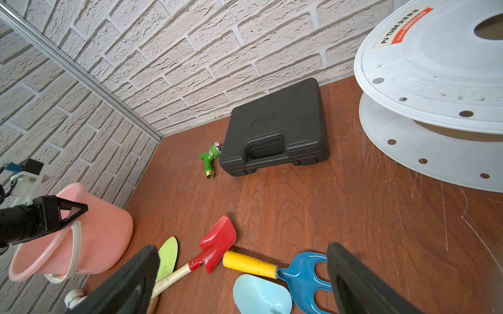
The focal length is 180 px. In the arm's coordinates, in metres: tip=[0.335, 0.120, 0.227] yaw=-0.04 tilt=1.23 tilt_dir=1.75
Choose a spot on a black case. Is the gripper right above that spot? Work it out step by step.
Black case: at (276, 132)
Where the gripper would land: (332, 293)
Offset right in the image ~ -0.020 m
Offset up in the image ~ 0.243 m
Image right, in the arm's axes = (cos(yaw), sin(yaw)) = (cos(-0.04), sin(-0.04)) = (0.999, -0.040)
Image up, in the arm's axes = (-sin(yaw), cos(yaw)) = (0.040, 0.999)
Move = offset right * image right + offset up * image up = -0.020 * (0.999, -0.040) + 0.243 * (0.040, 0.999) = (-0.010, 0.244) m
Target = tip + move = (0.335, 0.120) + (-0.010, 0.244) = (0.325, 0.364) m
Distance to move = sqrt((-0.010)**2 + 0.244**2) = 0.244 m
Lined up (within 0.02 m)? 0.244 >= 0.02, so no
